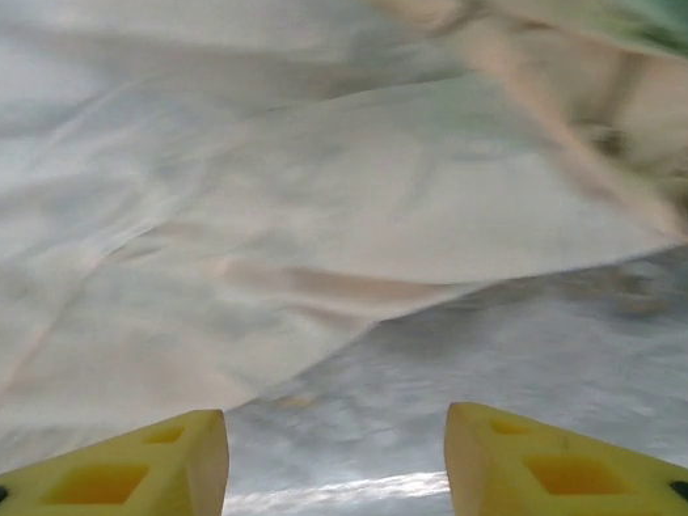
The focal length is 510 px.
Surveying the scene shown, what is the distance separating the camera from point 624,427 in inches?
8.57

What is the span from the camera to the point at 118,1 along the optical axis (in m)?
0.18

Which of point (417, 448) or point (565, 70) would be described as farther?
point (417, 448)

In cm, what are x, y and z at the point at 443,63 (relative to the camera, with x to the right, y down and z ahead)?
(4.1, -8.0, 20.7)

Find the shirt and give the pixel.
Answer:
[237,185]

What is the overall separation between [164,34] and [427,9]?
10.6 centimetres

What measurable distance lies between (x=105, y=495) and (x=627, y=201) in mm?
207

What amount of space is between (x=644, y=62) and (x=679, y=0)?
0.03 meters

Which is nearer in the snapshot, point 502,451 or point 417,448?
point 502,451

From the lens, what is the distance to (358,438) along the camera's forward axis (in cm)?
23.3

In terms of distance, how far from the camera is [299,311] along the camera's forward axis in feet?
0.68

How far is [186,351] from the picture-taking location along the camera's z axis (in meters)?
0.23

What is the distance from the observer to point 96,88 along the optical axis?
0.17m

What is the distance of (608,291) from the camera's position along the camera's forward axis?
21.2 centimetres

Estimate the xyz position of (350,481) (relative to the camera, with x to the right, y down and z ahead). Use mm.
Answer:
(3, 102, 236)

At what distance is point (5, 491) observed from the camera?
0.06 meters

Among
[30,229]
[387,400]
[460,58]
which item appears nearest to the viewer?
[30,229]
